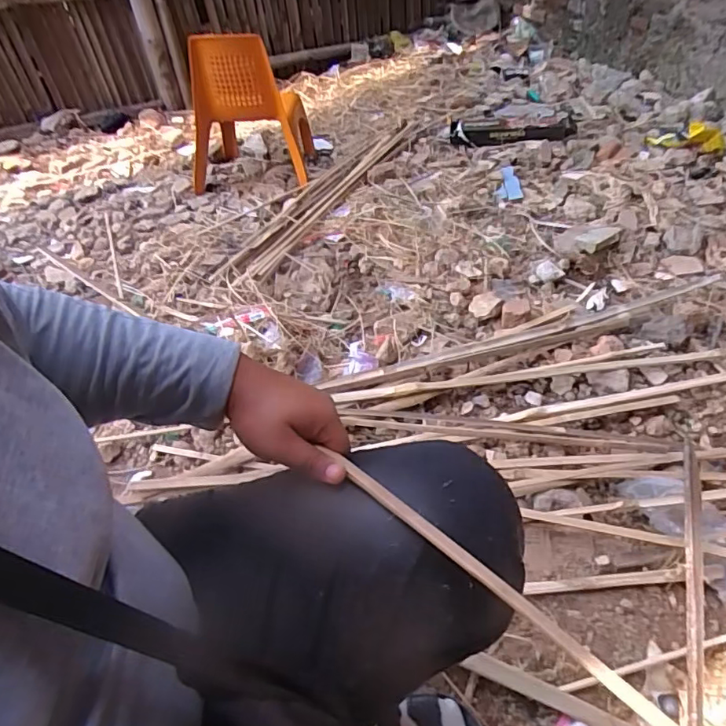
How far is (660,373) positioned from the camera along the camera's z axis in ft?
3.308

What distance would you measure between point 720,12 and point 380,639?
7.174 ft

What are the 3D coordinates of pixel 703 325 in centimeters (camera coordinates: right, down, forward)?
(69.1, -7.6, 109.7)

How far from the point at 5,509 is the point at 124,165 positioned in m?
1.804

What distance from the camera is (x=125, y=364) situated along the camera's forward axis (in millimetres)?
433

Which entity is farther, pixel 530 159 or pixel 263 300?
pixel 530 159

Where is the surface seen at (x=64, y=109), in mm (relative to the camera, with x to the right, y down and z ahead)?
(-1102, -936, 1998)

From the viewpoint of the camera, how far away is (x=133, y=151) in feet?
6.136

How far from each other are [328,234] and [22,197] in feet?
3.314

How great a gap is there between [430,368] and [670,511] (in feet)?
1.455

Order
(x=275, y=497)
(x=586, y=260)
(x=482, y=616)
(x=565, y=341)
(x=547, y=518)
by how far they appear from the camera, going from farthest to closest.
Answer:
(x=586, y=260) > (x=565, y=341) > (x=547, y=518) > (x=275, y=497) > (x=482, y=616)

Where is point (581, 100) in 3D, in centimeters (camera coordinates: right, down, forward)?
(77.9, -93.9, 193.1)

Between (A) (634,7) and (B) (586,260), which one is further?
(A) (634,7)

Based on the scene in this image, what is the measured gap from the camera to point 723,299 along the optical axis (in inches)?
45.46

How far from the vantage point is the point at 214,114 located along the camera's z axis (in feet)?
4.967

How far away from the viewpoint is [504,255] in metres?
1.297

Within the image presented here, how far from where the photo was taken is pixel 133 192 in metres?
1.647

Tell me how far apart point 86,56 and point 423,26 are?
1.423 meters

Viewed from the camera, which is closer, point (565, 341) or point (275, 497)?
point (275, 497)

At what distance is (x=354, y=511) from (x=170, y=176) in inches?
62.49

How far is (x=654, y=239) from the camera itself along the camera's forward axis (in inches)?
53.13

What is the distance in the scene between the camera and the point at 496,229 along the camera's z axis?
139.9cm

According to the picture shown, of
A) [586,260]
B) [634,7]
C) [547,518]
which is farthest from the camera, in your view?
[634,7]
